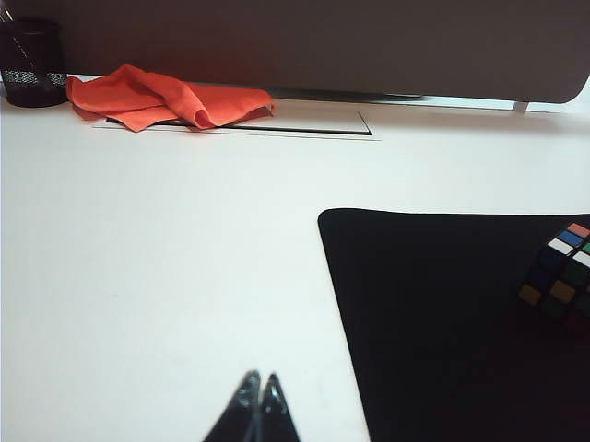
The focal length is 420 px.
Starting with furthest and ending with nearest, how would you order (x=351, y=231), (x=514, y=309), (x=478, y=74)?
1. (x=478, y=74)
2. (x=351, y=231)
3. (x=514, y=309)

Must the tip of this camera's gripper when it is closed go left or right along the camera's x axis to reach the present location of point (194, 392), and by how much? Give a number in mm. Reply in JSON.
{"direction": "left", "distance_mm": 59}

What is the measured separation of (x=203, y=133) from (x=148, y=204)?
18.8 cm

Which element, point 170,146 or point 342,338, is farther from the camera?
point 170,146

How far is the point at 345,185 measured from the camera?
503 millimetres

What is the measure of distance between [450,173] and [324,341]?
1.116 ft

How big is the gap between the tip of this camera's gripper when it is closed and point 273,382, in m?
0.195

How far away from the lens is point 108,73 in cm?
66.4

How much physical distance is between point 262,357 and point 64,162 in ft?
1.153

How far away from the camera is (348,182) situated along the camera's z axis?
0.508 metres

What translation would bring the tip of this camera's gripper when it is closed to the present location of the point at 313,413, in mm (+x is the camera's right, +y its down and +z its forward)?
(16, 82, 167)

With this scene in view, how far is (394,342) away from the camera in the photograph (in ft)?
1.016

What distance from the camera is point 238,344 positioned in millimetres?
300

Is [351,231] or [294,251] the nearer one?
[294,251]

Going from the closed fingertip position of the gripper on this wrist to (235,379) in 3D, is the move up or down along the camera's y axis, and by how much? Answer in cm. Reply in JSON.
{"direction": "down", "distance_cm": 6.6}

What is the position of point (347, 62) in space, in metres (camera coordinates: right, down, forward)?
(0.073, -0.263, 0.689)

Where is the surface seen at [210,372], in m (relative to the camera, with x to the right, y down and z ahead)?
(-0.061, 0.100, 0.279)

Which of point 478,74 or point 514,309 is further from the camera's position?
point 478,74

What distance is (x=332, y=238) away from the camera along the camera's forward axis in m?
0.409

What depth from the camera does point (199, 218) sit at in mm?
420

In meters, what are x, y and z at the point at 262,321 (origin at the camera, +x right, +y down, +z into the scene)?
(-0.031, 0.076, 0.319)

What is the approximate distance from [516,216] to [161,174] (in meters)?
0.405

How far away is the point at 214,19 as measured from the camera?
0.626 m

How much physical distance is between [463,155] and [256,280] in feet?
1.307

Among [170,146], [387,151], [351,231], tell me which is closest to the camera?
[351,231]

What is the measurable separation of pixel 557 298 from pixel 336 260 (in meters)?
0.180

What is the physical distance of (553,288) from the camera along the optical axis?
334 millimetres
